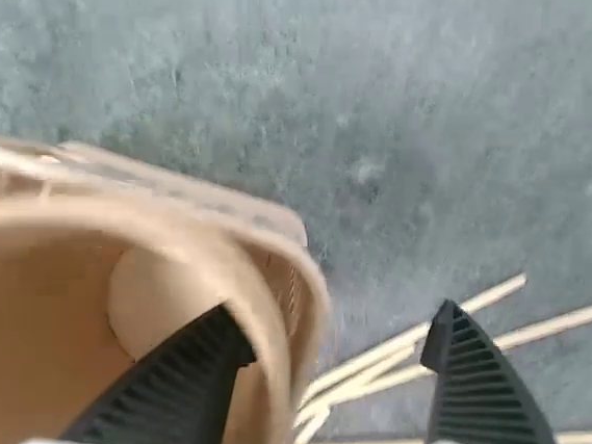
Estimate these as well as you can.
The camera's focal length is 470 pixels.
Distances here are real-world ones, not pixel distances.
point (105, 161) ↔ point (504, 152) distance: 21.7 cm
estimated 3D distance, point (393, 157) to point (429, 312): 8.7 cm
range point (562, 422) to point (65, 113): 32.1 cm
